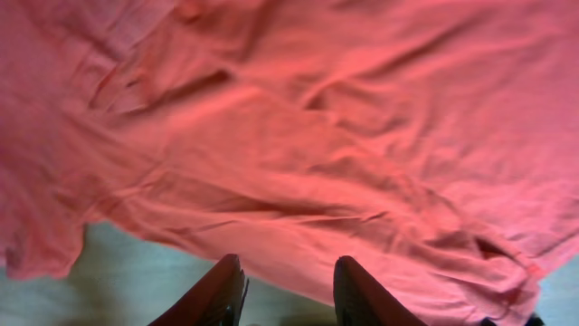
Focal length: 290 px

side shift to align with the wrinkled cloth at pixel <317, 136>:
Right 1 inch.
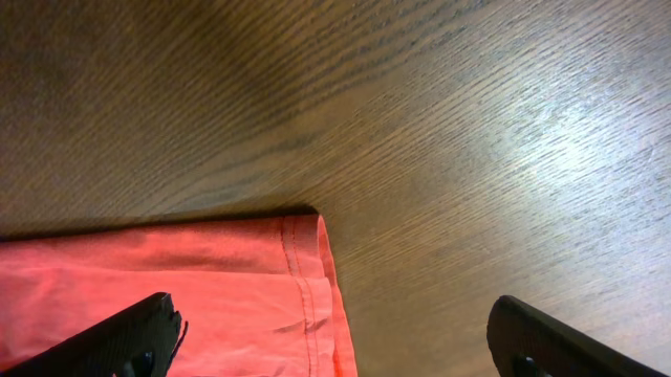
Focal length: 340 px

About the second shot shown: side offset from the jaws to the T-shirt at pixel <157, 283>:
Left 4 inches.
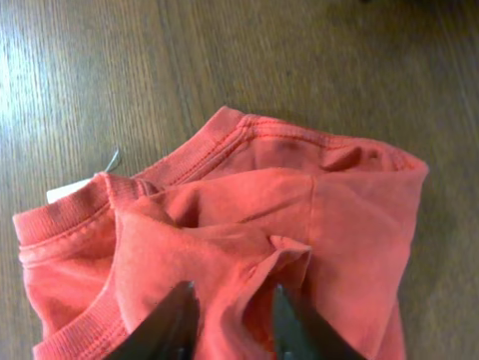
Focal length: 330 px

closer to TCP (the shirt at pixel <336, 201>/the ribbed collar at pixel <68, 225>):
The shirt.
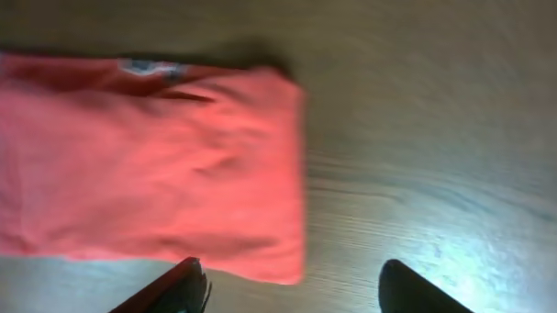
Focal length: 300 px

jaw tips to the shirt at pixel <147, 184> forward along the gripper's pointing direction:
5 inches.
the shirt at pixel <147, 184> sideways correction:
Left 4 inches.
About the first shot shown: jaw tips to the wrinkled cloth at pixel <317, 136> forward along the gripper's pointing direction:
6 inches.
